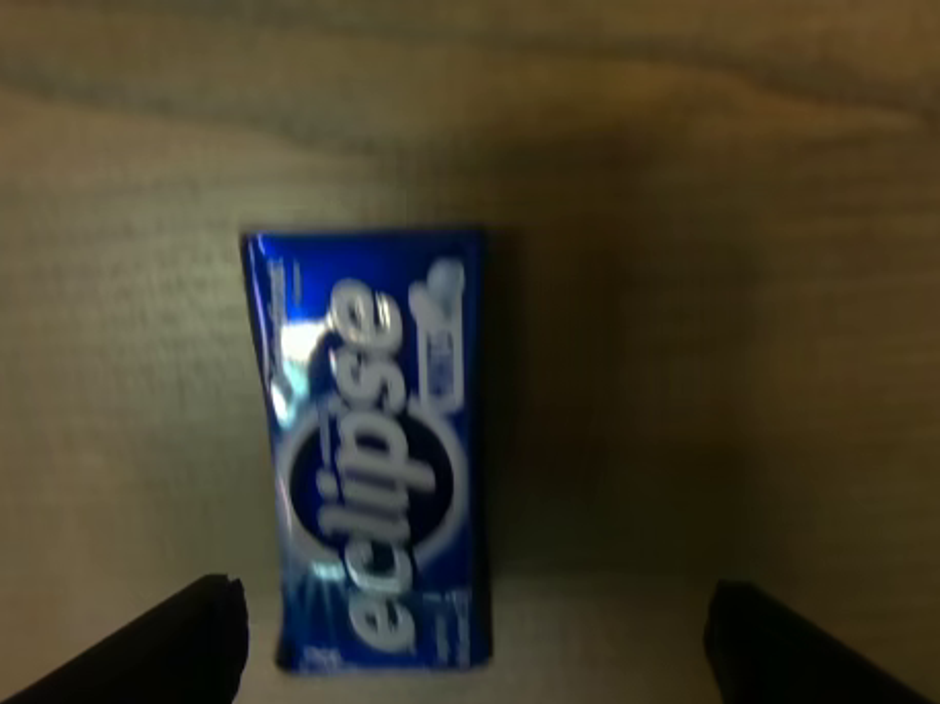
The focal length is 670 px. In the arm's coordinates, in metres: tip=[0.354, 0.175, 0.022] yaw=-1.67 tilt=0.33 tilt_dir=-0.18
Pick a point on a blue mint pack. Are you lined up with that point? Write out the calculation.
Blue mint pack: pixel (378, 483)
Going straight down, the gripper lands at: (485, 551)
Offset right in the picture ~ -0.017 m
Offset up in the picture ~ 0.011 m
Picture right, in the arm's axes = (cos(yaw), sin(yaw)) = (cos(-1.67), sin(-1.67)) = (-0.099, -0.995)
Picture up, in the arm's axes = (-sin(yaw), cos(yaw)) = (0.995, -0.099)
Move = offset right * picture right + offset up * picture up = -0.017 * (-0.099, -0.995) + 0.011 * (0.995, -0.099) = (0.013, 0.016) m
New position = tip + move = (0.354, 0.175) + (0.013, 0.016) = (0.367, 0.191) m
Distance to move = sqrt(0.013**2 + 0.016**2) = 0.021 m
Lined up (within 0.02 m)? 0.021 >= 0.02, so no
